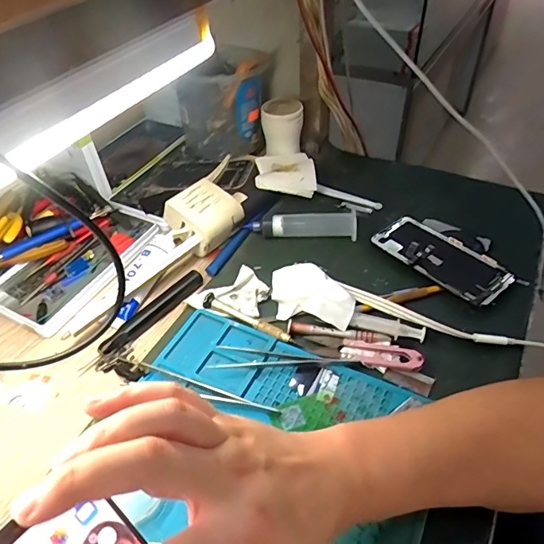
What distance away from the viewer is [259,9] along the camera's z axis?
0.636 meters

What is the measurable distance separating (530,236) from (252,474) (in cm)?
45.6

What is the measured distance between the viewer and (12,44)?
13.30 inches

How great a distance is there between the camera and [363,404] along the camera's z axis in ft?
1.225

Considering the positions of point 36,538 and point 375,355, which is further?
point 375,355

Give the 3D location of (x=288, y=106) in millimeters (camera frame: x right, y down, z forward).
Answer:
(21, -217, 597)

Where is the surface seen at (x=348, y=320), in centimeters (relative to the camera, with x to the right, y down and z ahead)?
(7.1, 4.4, 41.9)

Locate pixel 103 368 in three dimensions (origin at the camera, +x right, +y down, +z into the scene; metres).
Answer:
(-0.154, 0.089, 0.416)

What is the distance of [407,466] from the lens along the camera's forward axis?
268 mm

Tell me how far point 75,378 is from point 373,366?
26.7 cm

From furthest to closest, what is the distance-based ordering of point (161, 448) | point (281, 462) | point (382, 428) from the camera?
point (382, 428) → point (281, 462) → point (161, 448)

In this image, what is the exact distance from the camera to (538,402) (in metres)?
0.303

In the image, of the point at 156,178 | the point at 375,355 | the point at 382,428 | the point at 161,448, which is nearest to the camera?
the point at 161,448

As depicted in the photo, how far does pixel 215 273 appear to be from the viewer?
0.492m

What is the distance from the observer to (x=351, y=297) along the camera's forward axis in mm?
440

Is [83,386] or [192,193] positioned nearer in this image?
[83,386]

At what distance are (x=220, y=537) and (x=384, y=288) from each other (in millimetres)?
319

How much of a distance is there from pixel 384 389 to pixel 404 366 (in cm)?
2.9

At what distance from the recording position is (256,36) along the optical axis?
0.655 m

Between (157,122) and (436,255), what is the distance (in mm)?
491

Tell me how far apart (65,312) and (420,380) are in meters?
0.350

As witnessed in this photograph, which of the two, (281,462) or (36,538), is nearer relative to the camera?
(36,538)

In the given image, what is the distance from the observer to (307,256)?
50.2 centimetres
